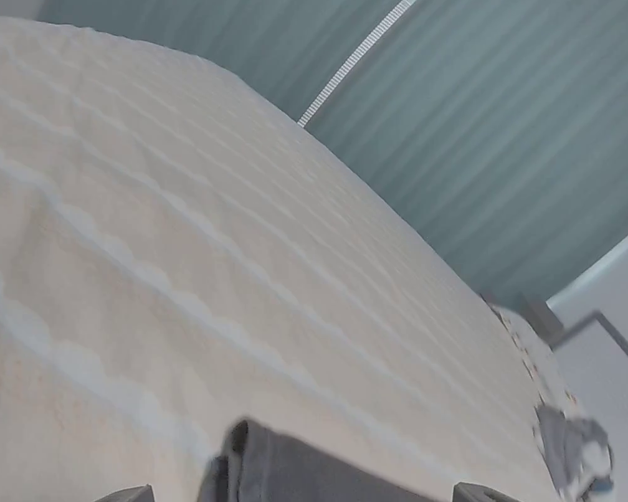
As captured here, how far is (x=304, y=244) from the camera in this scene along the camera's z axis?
0.361 m

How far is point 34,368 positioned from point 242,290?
0.145m

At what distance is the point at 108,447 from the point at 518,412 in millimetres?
741

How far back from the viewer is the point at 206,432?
0.126 m

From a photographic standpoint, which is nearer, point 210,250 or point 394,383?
point 210,250

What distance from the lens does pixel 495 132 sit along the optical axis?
145.5 cm

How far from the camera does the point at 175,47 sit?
4.674 feet

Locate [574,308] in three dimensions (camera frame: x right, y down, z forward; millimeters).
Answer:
(1496, 245, 1548)

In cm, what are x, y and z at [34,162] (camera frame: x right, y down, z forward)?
(-17.6, -6.8, 17.0)

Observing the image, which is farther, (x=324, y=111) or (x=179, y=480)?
(x=324, y=111)

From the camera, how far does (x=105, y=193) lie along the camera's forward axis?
0.648 ft

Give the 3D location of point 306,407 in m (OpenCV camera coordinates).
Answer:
(-0.004, 0.094, 0.181)

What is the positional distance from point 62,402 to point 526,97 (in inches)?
73.47

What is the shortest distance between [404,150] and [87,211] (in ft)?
5.081

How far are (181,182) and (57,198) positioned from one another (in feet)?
0.406

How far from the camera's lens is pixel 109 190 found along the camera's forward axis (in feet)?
0.665

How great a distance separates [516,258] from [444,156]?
716mm

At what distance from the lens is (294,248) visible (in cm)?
33.6

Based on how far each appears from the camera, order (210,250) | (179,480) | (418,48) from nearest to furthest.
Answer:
1. (179,480)
2. (210,250)
3. (418,48)

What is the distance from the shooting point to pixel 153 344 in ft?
0.468

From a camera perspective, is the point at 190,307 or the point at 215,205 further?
the point at 215,205

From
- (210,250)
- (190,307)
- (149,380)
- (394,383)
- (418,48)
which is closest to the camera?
(149,380)

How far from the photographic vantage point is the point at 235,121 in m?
0.586
